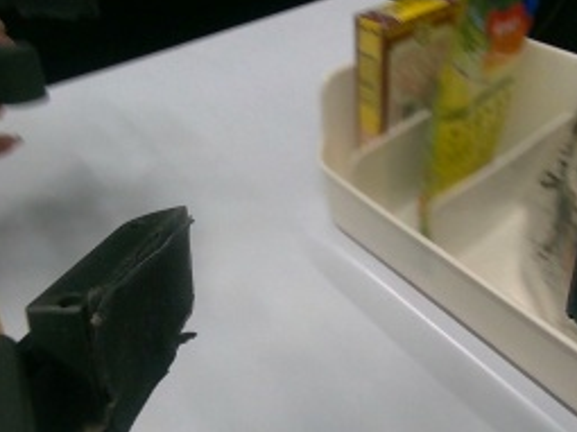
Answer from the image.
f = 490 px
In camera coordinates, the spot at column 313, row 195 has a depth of 34 cm.
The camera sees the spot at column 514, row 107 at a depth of 31 cm.
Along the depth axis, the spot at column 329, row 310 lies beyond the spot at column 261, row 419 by 4 cm.
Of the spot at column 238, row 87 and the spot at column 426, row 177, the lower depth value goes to the spot at column 426, row 177.
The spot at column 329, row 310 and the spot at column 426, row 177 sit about 9 cm from each other.
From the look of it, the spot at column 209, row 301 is 28 cm from the camera.
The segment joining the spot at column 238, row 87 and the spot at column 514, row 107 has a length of 25 cm.
